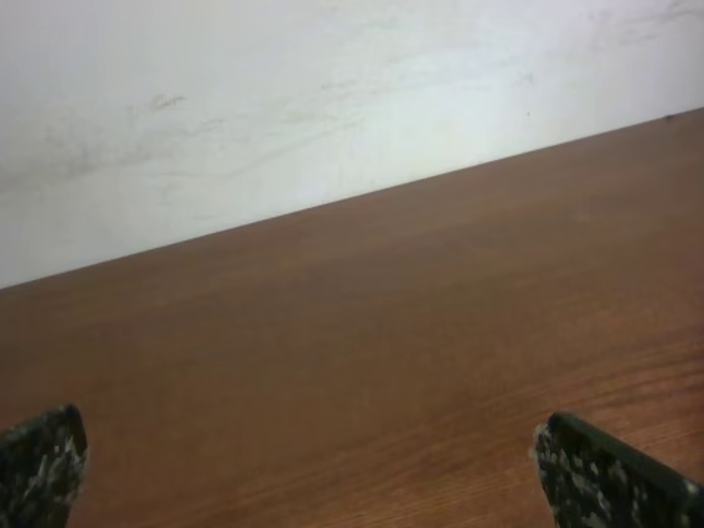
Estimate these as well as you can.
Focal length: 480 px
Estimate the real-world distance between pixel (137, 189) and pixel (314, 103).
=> approximately 24.3 cm
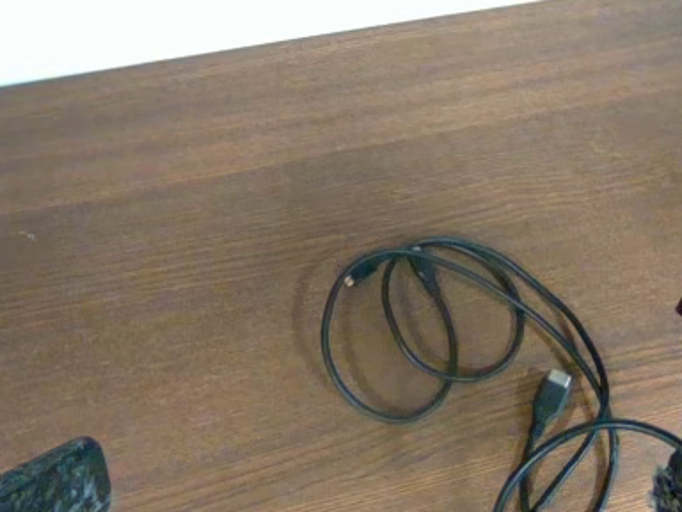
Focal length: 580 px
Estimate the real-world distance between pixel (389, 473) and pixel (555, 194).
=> approximately 27.8 cm
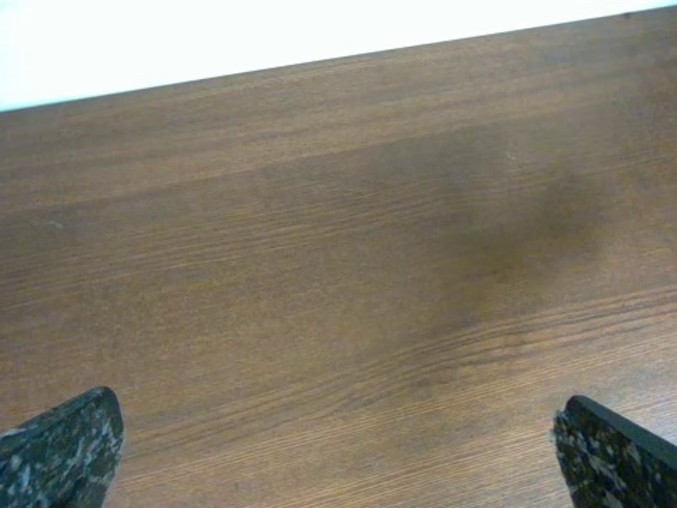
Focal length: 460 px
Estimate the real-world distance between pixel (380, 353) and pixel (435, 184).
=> approximately 20.3 cm
